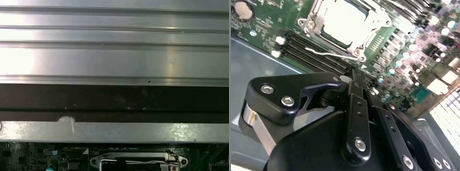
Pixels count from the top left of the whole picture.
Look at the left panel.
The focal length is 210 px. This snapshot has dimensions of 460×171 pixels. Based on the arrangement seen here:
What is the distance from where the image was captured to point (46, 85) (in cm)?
6.3

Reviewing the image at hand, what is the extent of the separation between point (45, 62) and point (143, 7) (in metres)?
0.129

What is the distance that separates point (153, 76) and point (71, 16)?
117mm

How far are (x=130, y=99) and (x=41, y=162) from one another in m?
0.179

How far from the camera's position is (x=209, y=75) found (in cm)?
25.2

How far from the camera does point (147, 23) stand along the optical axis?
0.798 ft

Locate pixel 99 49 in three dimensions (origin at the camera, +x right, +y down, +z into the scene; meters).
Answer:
(-0.017, -0.042, 0.241)

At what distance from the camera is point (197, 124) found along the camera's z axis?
68 millimetres

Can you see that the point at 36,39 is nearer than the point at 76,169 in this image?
No

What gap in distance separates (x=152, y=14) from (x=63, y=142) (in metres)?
0.213

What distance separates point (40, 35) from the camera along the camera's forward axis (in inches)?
9.07

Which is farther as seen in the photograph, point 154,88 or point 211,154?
point 211,154

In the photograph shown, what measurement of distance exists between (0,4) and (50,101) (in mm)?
216

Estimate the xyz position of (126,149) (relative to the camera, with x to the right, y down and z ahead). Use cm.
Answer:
(1.3, 6.8, 21.5)

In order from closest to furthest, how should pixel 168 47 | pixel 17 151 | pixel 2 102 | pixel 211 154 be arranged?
pixel 2 102 < pixel 17 151 < pixel 211 154 < pixel 168 47

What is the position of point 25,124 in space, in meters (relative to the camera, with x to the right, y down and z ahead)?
(-0.028, 0.012, 0.063)

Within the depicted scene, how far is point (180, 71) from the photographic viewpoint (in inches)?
9.80

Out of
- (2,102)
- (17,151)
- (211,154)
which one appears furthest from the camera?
(211,154)

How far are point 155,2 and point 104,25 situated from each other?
0.064 metres

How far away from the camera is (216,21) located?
251 mm

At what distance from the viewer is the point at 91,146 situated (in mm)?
212

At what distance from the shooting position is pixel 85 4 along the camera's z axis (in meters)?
0.233

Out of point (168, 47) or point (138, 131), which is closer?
point (138, 131)
